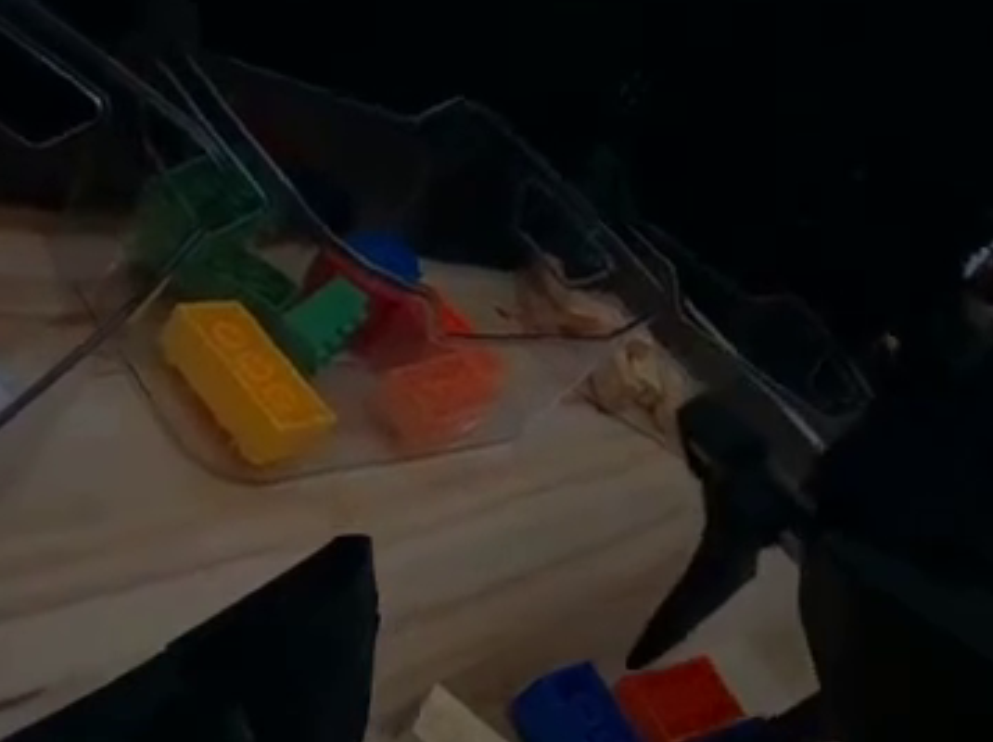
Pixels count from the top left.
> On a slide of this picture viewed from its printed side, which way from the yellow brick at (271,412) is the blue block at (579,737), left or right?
right
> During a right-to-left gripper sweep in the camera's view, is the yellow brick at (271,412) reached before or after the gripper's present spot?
after
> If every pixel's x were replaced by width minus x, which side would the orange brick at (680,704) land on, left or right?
left
